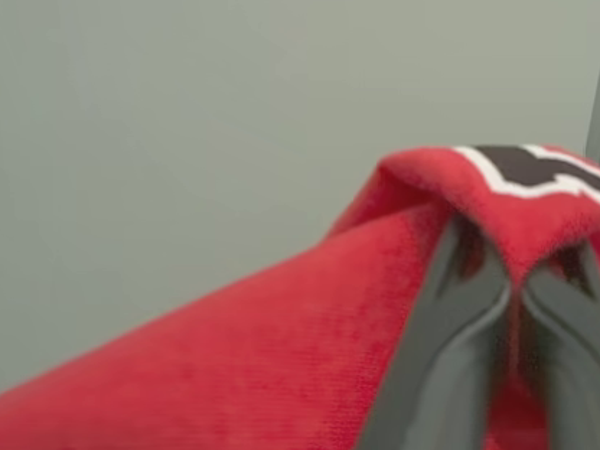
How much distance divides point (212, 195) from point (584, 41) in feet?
1.314

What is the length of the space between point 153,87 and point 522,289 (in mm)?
504

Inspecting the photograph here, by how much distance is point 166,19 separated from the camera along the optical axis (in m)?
0.533

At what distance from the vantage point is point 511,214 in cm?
8.5

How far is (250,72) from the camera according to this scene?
57.3 centimetres

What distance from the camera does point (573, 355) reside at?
0.070m

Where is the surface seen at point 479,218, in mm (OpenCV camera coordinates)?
(22, -1, 86)

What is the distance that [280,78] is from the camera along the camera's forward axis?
584 millimetres

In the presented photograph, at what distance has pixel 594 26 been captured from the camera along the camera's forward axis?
0.674m

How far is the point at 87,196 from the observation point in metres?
0.576

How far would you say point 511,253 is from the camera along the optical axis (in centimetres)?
8.1

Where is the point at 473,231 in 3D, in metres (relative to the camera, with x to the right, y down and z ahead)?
(0.022, 0.001, 0.090)

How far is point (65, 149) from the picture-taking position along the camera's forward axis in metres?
0.554

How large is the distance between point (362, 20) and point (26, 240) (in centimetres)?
30.1

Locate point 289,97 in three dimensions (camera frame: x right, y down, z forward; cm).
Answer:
(-0.8, -10.5, 59.4)
